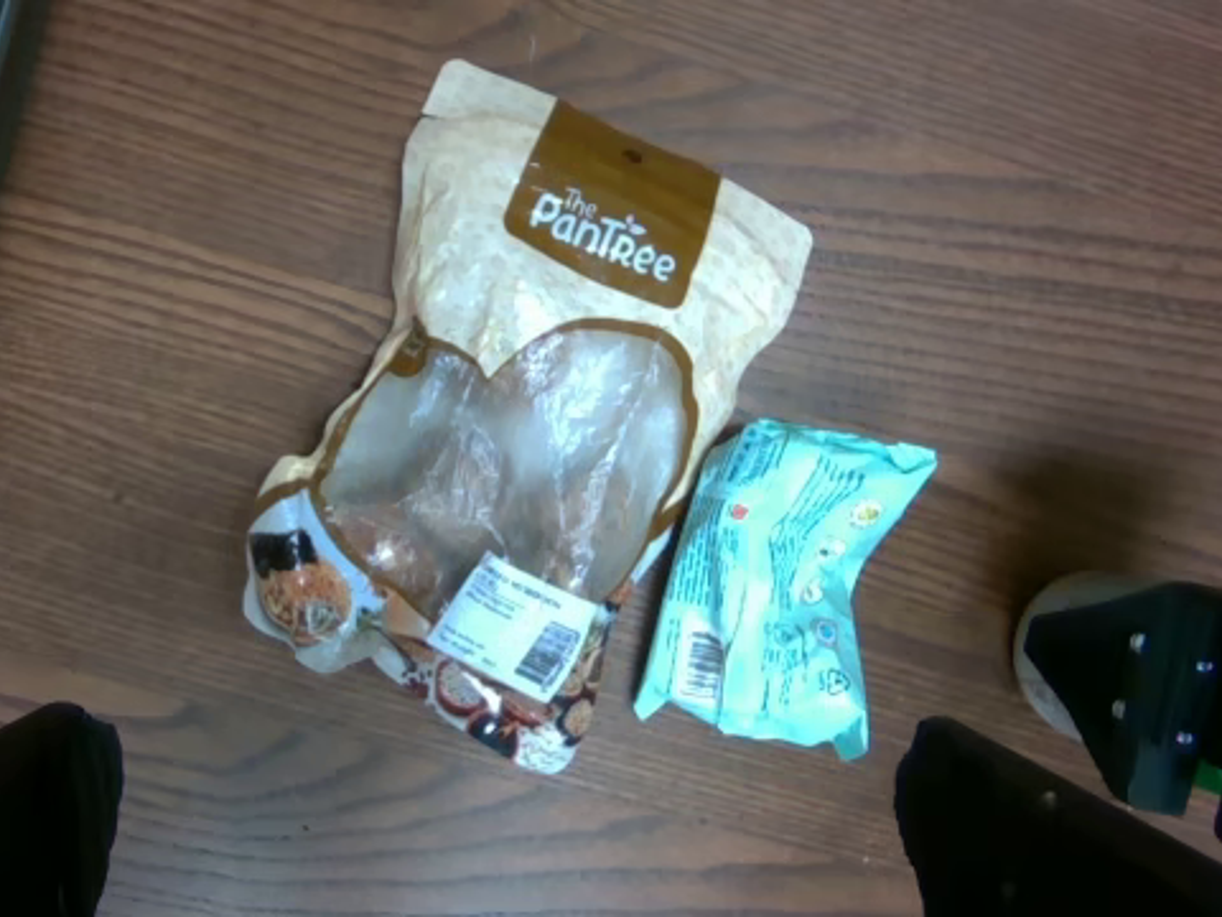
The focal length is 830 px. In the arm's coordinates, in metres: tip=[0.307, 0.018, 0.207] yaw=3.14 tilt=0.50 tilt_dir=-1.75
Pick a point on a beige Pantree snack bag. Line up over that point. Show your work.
Beige Pantree snack bag: pixel (456, 536)
Where the gripper would land: (446, 581)
Gap right in the picture ≈ 0.004 m
Gap up in the picture ≈ 0.015 m
Picture right, in the arm's axes = (cos(yaw), sin(yaw)) = (cos(3.14), sin(3.14)) = (-1.000, 0.002)
Picture up, in the arm's axes = (-sin(yaw), cos(yaw)) = (-0.002, -1.000)
Move = gap right · picture right + gap up · picture up = 0.004 · (-1.000, 0.002) + 0.015 · (-0.002, -1.000) = (-0.004, -0.015) m
Target = tip + move = (0.307, 0.018) + (-0.004, -0.015) = (0.303, 0.003) m
Length of the move = √((-0.004)² + (-0.015)²) = 0.016 m
Lined up already (within 0.02 m)? 0.016 < 0.02, so yes
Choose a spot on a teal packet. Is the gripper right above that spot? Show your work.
Teal packet: pixel (808, 492)
Where the gripper would land: (446, 581)
Gap right in the picture ≈ 0.125 m
Gap up in the picture ≈ 0.030 m
Picture right, in the arm's axes = (cos(yaw), sin(yaw)) = (cos(3.14), sin(3.14)) = (-1.000, 0.002)
Picture up, in the arm's axes = (-sin(yaw), cos(yaw)) = (-0.002, -1.000)
Move = gap right · picture right + gap up · picture up = 0.125 · (-1.000, 0.002) + 0.030 · (-0.002, -1.000) = (-0.125, -0.030) m
Target = tip + move = (0.307, 0.018) + (-0.125, -0.030) = (0.182, -0.012) m
Length of the move = √((-0.125)² + (-0.030)²) = 0.129 m
Lined up (within 0.02 m)? 0.129 ≥ 0.02, so no
